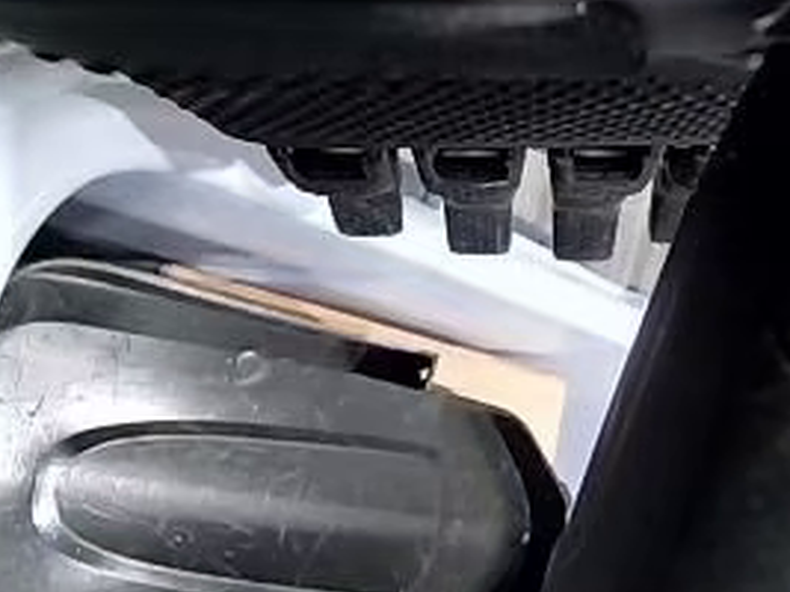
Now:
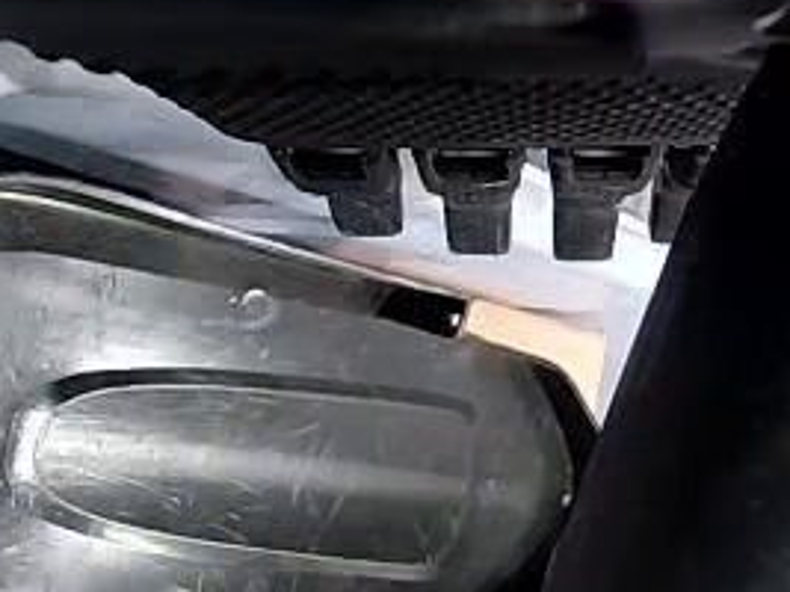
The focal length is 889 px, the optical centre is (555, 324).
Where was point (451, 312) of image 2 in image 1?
[420, 367]
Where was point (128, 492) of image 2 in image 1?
[137, 531]
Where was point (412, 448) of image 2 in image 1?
[387, 488]
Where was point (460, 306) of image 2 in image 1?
[428, 362]
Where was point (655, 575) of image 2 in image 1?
on the gripper
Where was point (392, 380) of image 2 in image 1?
[369, 427]
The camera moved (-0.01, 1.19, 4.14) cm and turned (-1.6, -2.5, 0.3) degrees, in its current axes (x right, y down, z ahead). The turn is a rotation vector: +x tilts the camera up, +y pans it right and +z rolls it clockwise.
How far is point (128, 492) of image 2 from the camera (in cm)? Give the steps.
Same point in image 1: (137, 531)
Lens distortion: small
Without the rotation = (137, 531) rotated by (1.6, 2.5, -0.3) degrees = (187, 503)
Shift in x = 187 - 128 = 59 px
Pixels from centre = 187 - 555 = -368 px
Depth = (focal length · move right - pixels from centre · move ahead) / shift = (889 · (-0.01) - (-368) · 4.14) / 59 = (-8.89 - (-1523.52)) / 59 = 1514.63 / 59 = 25.7 cm
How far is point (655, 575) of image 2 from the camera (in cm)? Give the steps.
Same point in image 1: it moves with the camera, so can't triangulate
Depth by eye ≈ 6.3 cm
